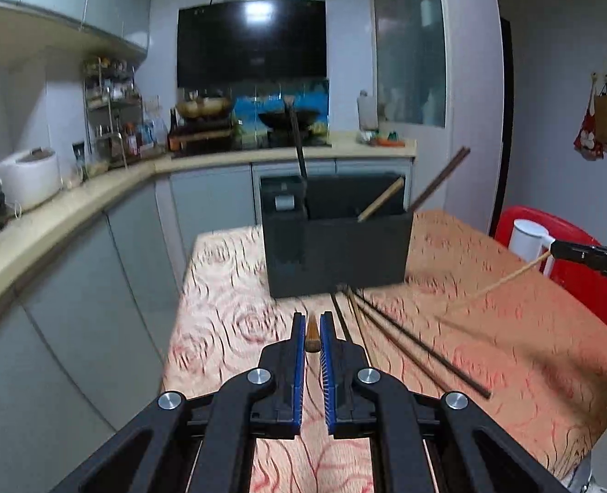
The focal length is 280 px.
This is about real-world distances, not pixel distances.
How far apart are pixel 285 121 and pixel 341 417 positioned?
1361mm

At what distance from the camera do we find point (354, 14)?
133.7 centimetres

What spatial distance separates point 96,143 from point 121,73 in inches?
17.08

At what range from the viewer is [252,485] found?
0.166 metres

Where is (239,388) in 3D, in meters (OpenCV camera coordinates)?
(-0.017, 0.038, 0.069)

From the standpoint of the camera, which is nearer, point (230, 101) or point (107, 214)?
point (107, 214)

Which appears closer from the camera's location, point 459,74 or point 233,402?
point 233,402

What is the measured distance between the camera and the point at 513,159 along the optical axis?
74.16 inches

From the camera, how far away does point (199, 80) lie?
1315 millimetres

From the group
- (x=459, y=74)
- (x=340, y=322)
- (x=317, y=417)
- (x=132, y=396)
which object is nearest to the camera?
(x=317, y=417)

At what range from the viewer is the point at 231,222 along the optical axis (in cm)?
125.7

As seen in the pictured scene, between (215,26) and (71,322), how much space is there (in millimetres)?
1575

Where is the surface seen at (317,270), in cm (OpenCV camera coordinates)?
(2.0, 3.3, 39.3)

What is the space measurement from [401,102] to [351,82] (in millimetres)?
426

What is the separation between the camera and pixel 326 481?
0.561 feet

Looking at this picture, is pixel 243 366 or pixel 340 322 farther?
pixel 340 322

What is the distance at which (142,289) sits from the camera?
92.8 cm

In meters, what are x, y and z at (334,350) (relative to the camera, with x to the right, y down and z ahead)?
(0.010, 0.035, 0.090)

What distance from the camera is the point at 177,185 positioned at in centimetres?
114.4

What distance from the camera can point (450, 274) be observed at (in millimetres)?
447

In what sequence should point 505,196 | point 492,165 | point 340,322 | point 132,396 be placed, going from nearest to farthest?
point 340,322, point 132,396, point 492,165, point 505,196

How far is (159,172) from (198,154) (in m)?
0.198

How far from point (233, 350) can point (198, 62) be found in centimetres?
157.9
